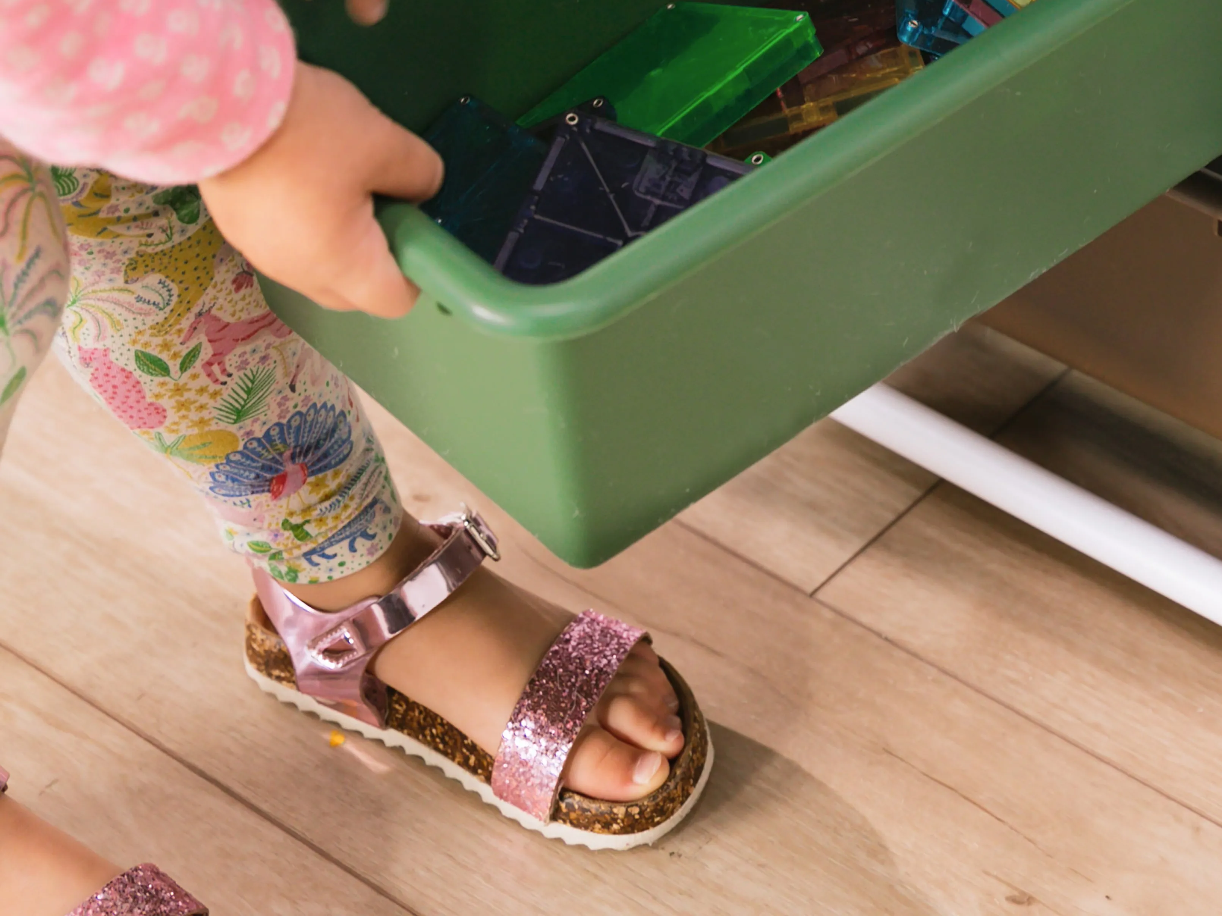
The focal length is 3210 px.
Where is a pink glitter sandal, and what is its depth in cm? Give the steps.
Location: (534, 725)
Edge pixels: (252, 603), (698, 794)
Apparent size = √((698 - 252)² + (794 - 603)²) = 485 px
Actual size ≈ 15.9 cm
Distance from the camera = focal length × actual size / apparent size = 3210 × 15.9 / 485 = 105.2 cm
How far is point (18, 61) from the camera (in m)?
0.759
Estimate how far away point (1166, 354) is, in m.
1.082
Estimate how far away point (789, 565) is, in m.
1.132
